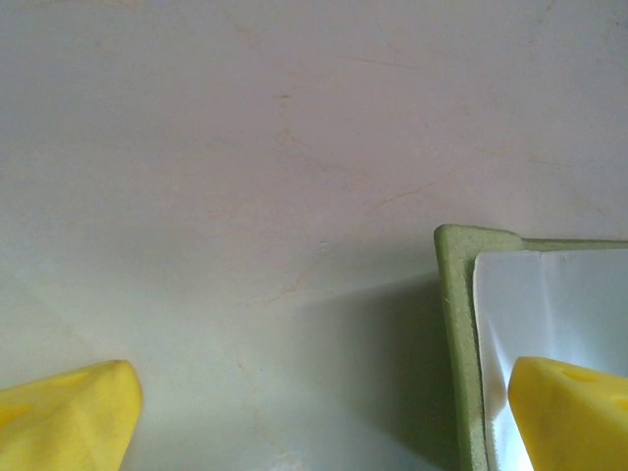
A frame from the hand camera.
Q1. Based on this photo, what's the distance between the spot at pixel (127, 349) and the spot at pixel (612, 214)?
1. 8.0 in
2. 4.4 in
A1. 1

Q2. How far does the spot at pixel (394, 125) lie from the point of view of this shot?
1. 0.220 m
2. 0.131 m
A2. 2

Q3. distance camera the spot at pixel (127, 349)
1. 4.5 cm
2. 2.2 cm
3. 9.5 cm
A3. 3

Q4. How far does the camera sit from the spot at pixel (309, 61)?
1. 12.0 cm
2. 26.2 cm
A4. 1

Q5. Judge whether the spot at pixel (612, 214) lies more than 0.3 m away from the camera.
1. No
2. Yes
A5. 1

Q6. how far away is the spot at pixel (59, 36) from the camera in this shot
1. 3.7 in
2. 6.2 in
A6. 1

